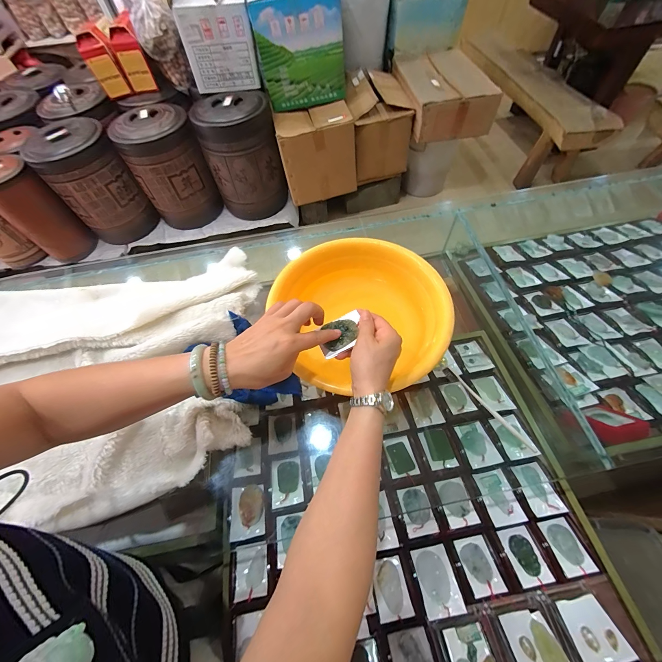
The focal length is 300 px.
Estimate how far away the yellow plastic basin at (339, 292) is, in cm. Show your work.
Endpoints: (266, 308), (454, 308)
Actual size ≈ 32.0 cm
Apparent size = 454 − 266 = 188 px
Depth = focal length × actual size ÷ apparent size = 300 × 32.0 ÷ 188 = 51.1 cm
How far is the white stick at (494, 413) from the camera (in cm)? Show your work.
Endpoints: (447, 368), (540, 454)
Actual size ≈ 20.1 cm
Apparent size = √((540 − 447)² + (454 − 368)²) = 127 px
Depth = focal length × actual size ÷ apparent size = 300 × 20.1 ÷ 127 = 47.5 cm
